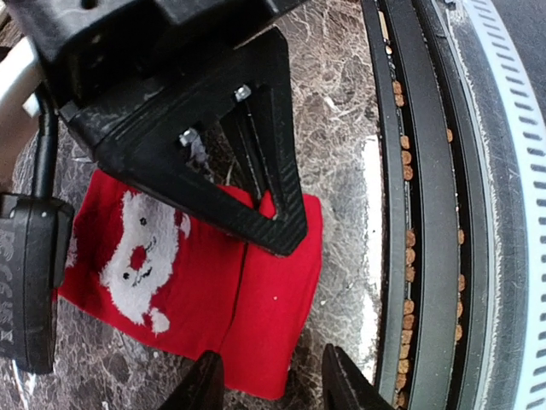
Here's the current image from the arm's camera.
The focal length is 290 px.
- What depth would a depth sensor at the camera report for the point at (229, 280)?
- Roughly 126mm
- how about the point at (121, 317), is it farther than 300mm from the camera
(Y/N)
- N
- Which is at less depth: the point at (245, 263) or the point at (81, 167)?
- The point at (245, 263)
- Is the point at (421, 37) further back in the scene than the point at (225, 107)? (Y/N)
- Y
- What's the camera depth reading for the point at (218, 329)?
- Roughly 122mm
